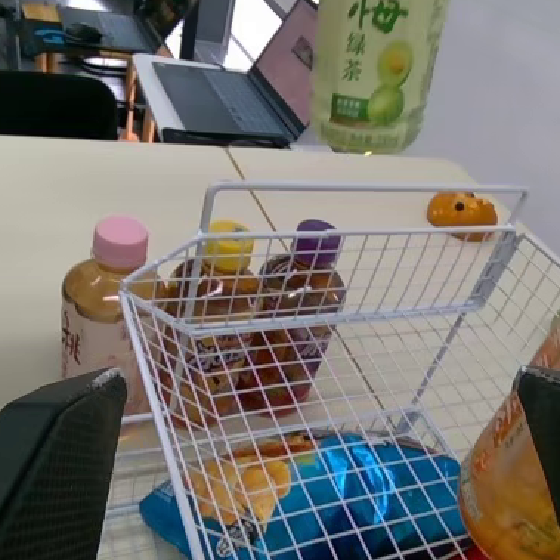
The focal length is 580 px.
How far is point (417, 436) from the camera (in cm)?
43.9
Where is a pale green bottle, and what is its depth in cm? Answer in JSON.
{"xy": [378, 19], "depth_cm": 28.8}
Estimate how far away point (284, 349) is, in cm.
40.6
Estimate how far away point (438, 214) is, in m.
0.752
